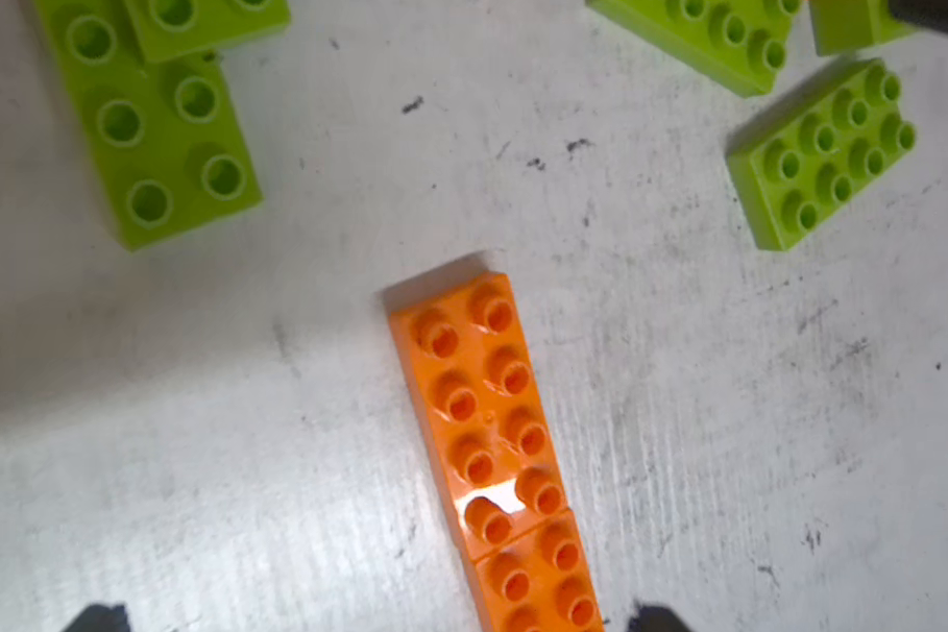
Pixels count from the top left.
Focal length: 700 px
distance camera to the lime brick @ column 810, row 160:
21.3 centimetres
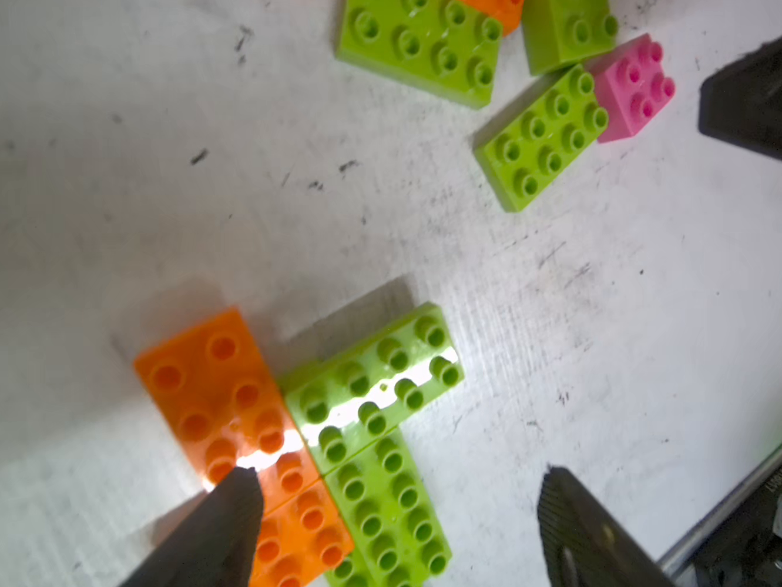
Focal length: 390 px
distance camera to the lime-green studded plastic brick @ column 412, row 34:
13.9 centimetres
